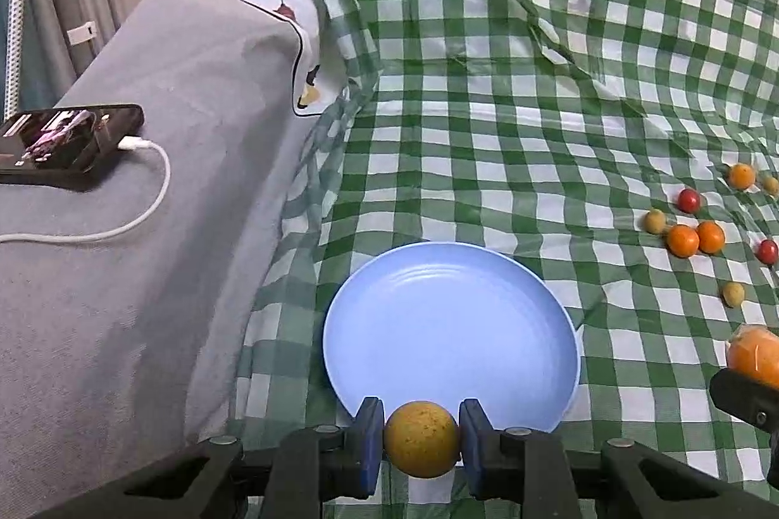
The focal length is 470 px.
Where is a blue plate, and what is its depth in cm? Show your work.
Pixel: (442, 322)
Edge pixels: (325, 321), (577, 345)
Size in the image = √((577 - 325)² + (345 - 321)²) = 253 px
Actual size ≈ 19.7 cm
Depth = focal length · actual size / size in the image = 470 · 19.7 / 253 = 36.6 cm
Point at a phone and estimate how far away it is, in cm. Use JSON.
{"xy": [62, 145], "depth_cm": 23.5}
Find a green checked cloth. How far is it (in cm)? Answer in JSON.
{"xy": [561, 51], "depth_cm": 55.8}
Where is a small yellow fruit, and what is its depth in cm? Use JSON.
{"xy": [733, 293], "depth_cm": 42.2}
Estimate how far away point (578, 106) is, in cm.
58.0
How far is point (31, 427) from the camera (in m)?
0.165
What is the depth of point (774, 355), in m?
0.164
